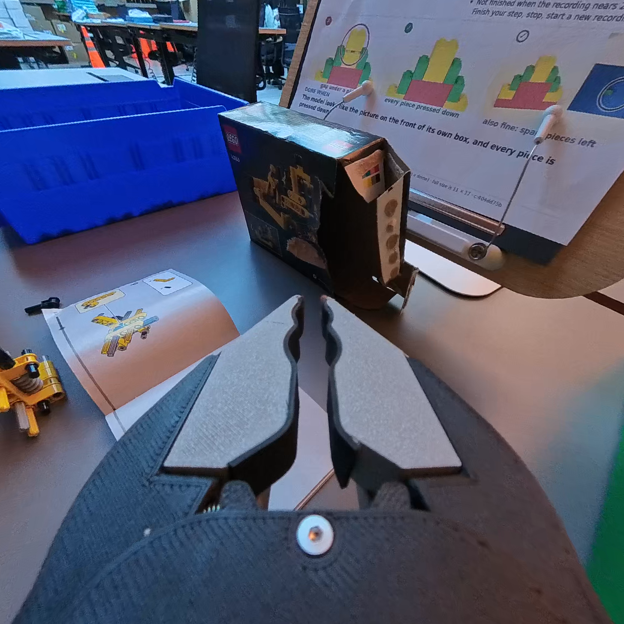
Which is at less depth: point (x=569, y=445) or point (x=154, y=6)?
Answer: Point (x=569, y=445).
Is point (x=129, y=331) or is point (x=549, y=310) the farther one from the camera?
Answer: Point (x=549, y=310).
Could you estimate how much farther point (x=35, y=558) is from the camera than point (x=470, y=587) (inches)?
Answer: 3.6 inches.
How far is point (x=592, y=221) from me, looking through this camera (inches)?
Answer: 7.3 inches.
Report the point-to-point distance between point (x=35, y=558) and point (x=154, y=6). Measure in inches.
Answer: 282.6 inches.
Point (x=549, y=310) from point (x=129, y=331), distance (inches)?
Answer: 13.6 inches.
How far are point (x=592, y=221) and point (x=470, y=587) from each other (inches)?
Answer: 8.9 inches.
